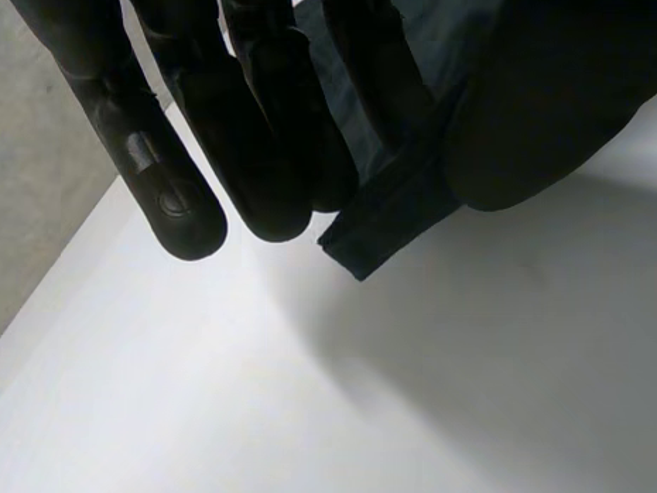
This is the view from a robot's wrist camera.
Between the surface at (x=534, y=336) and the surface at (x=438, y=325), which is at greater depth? the surface at (x=438, y=325)
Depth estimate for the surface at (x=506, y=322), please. 136 mm
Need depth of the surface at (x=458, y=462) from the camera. 126 mm
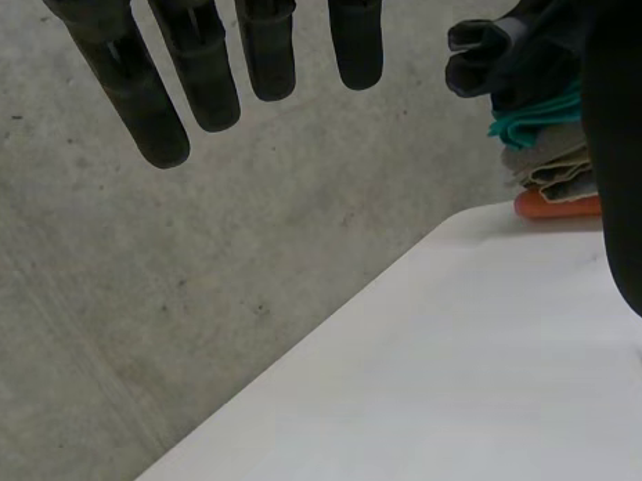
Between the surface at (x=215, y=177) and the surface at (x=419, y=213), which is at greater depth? the surface at (x=419, y=213)
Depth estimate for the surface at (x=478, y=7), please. 1126 mm
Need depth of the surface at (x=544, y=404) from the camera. 407 mm
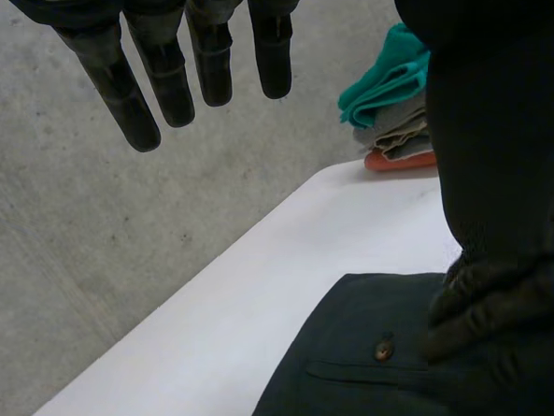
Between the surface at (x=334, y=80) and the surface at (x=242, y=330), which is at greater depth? the surface at (x=334, y=80)
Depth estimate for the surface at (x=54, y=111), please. 594 mm
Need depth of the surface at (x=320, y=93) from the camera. 1030 mm
